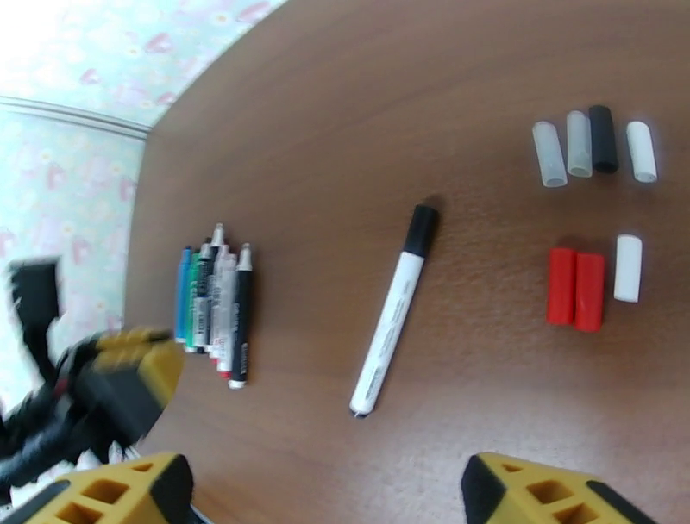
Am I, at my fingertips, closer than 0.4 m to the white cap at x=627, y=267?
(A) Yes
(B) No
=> A
